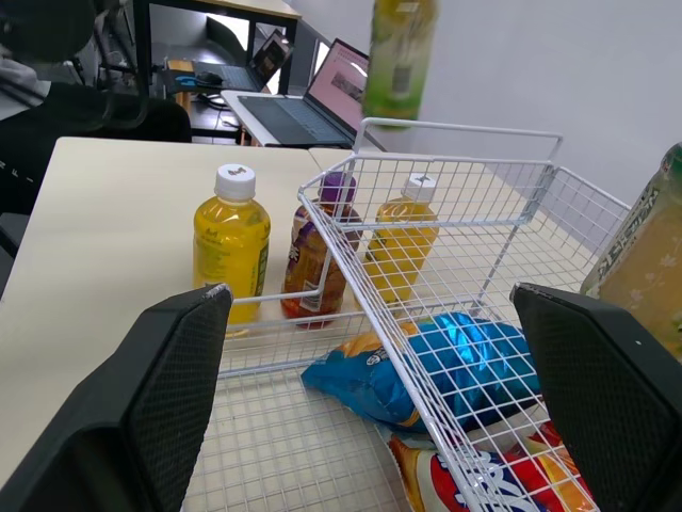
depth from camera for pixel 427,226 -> Approximately 34.1 cm.
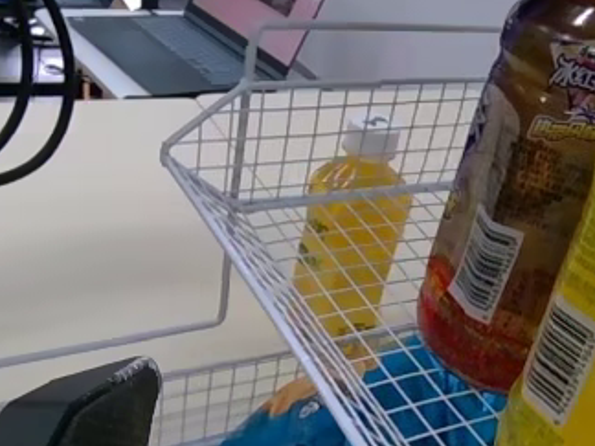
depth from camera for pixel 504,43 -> Approximately 21.1 cm.
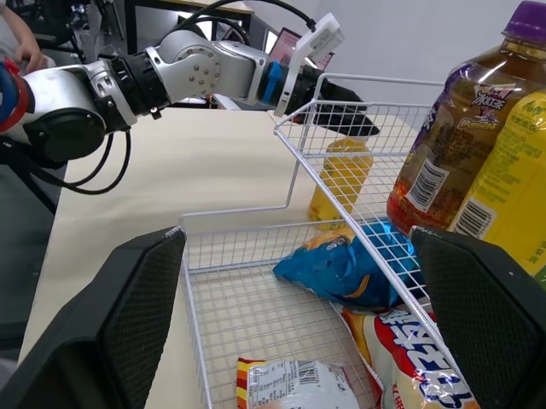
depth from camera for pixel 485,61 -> Approximately 19.3 cm.
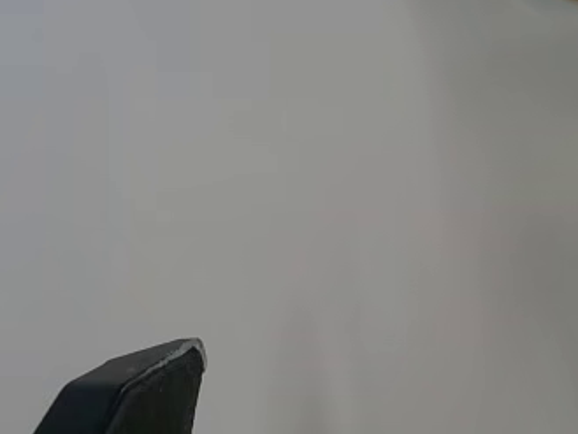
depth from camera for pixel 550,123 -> Approximately 22.1 cm.
